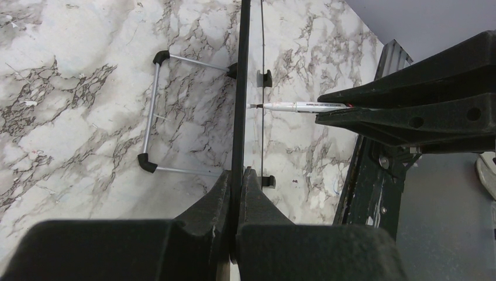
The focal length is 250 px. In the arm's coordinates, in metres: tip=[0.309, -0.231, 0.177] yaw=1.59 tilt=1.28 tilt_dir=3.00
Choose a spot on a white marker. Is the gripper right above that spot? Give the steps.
White marker: pixel (300, 106)
Going straight down, the gripper lands at: (174, 207)
Error right in the picture ≈ 0.069 m
Error up in the picture ≈ 0.075 m
Picture right, in the arm's axes = (cos(yaw), sin(yaw)) = (cos(1.59), sin(1.59)) = (-0.019, 1.000)
Picture up, in the arm's axes = (-sin(yaw), cos(yaw)) = (-1.000, -0.019)
Move = error right * picture right + error up * picture up = 0.069 * (-0.019, 1.000) + 0.075 * (-1.000, -0.019) = (-0.076, 0.068) m
New position = tip + move = (0.309, -0.231) + (-0.076, 0.068) = (0.233, -0.163) m
Distance to move = sqrt((-0.076)^2 + 0.068^2) = 0.102 m
Lined up (within 0.02 m)? 0.102 >= 0.02, so no
